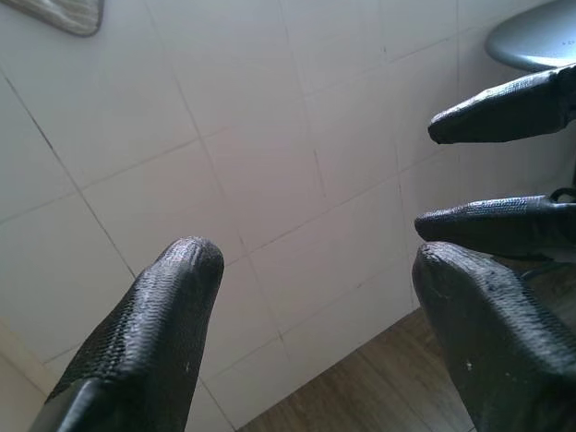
How far is the spot at pixel (x=39, y=344) away from the spot at pixel (x=358, y=59) (centimeters)? Tell me briefly. -> Roughly 76.4 centimetres.
How far is the spot at pixel (x=313, y=300) away from the spot at pixel (x=270, y=78) (centimeters)? Tell me briefly. -> Roughly 52.6 centimetres.
How far is the spot at pixel (x=60, y=359) away from the spot at pixel (x=241, y=78) (centimeters)? Tell me briefly. -> Roughly 59.1 centimetres.
What distance is the spot at pixel (x=241, y=78) from the camera at (centimeters)? Tell me briefly. -> That's 62.1 centimetres.
Which is further off, the spot at pixel (x=358, y=59) or the spot at pixel (x=313, y=300)? Tell me briefly. -> I'd go with the spot at pixel (x=313, y=300).
At what distance from the camera does the spot at pixel (x=399, y=75) appear (centimeters)? Tell me briefly. -> Somewhere near 76.7 centimetres.
What depth would a depth sensor at the camera report for the spot at pixel (x=39, y=344) (centimeters)? Tell me briefly. -> Depth: 65.6 centimetres.
